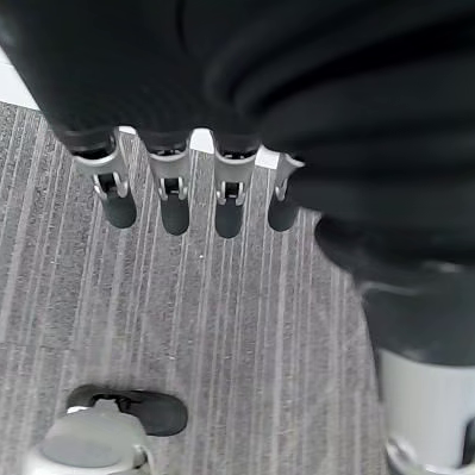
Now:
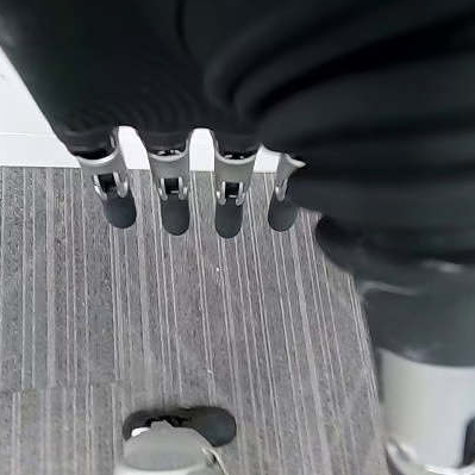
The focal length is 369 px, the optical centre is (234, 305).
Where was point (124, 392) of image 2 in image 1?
[77, 362]
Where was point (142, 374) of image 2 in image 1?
[100, 347]
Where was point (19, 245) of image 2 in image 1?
out of view
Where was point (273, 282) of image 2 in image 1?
[255, 281]
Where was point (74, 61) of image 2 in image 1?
on the gripper
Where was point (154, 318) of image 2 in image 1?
[124, 291]
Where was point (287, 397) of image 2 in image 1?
[246, 398]
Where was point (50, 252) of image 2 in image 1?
[27, 201]
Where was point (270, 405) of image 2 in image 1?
[227, 404]
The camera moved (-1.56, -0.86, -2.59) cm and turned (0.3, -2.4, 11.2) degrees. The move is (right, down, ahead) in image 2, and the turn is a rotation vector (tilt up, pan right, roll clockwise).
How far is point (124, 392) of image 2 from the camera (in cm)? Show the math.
Same point in image 1: (77, 362)
Lens distortion: small
With the camera's turn undone = (77, 362) rotated by (-0.3, 2.4, -11.2) degrees = (109, 391)
Shift in x = 109 - 124 = -15 px
Pixels from centre = 109 - 234 = -125 px
Depth = (focal length * move right - pixels from centre * move ahead) / shift = (369 * (-1.56) - (-125) * (-2.59)) / (-15) = (-575.64 - 323.75) / (-15) = -899.39 / (-15) = 60.0 cm
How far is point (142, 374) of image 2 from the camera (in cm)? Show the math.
Same point in image 1: (100, 347)
Lens distortion: small
With the camera's turn undone = (100, 347) rotated by (-0.3, 2.4, -11.2) degrees = (128, 372)
Shift in x = 128 - 142 = -14 px
Pixels from centre = 128 - 234 = -106 px
Depth = (focal length * move right - pixels from centre * move ahead) / shift = (369 * (-1.56) - (-106) * (-2.59)) / (-14) = (-575.64 - 274.54) / (-14) = -850.18 / (-14) = 60.7 cm
